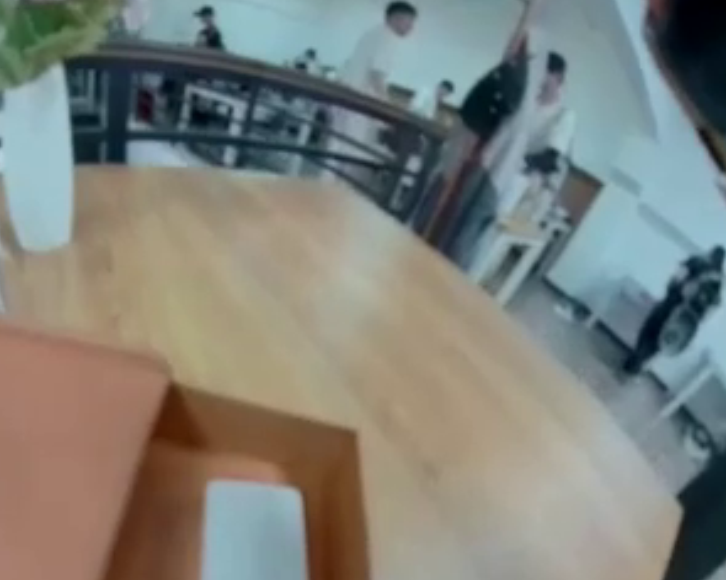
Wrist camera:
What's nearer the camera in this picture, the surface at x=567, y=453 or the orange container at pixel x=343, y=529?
The orange container at pixel x=343, y=529
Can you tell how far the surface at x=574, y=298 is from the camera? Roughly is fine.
About 4413mm
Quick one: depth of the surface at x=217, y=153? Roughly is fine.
About 3019mm
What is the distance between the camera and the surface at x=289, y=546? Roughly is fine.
About 166mm
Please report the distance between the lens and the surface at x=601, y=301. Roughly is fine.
About 4270mm
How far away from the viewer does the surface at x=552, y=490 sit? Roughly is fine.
About 349mm
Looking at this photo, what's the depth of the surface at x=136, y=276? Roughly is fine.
About 360mm
